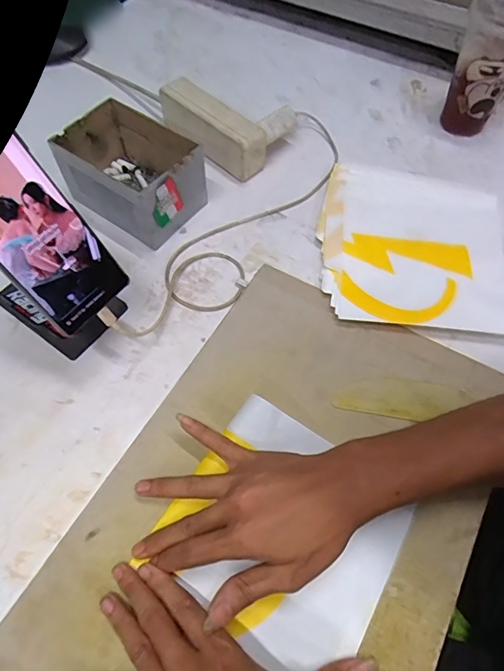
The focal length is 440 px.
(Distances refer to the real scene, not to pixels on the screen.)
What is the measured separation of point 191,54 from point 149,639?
804mm

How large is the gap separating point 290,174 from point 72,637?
20.67 inches

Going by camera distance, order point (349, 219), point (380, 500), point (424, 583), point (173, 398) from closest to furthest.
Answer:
point (380, 500) < point (424, 583) < point (173, 398) < point (349, 219)

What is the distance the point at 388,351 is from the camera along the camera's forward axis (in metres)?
0.435

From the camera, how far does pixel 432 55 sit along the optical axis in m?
0.688

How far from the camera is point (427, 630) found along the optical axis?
0.323m

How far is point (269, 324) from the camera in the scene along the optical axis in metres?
0.454

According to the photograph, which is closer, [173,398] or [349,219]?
[173,398]

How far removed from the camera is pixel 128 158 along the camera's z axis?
0.572 metres

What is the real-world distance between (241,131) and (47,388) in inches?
14.17

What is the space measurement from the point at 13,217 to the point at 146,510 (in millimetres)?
251

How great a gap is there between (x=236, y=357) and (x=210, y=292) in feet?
0.276

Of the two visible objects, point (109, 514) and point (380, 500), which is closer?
point (380, 500)

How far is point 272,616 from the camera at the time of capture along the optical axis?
12.86 inches

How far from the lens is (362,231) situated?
503 millimetres

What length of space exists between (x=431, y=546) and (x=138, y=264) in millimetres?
391

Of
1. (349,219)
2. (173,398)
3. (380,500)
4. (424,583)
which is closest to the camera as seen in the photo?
(380,500)

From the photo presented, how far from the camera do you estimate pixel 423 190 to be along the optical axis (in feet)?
1.717

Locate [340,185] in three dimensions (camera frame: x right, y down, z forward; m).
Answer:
(0.107, -0.182, 0.537)

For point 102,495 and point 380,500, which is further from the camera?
point 102,495

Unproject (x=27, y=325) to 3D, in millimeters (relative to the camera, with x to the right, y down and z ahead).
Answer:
(-227, -10, 449)

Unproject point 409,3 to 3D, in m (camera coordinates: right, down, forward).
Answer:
(0.223, -0.472, 0.629)

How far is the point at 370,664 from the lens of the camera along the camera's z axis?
30.5cm
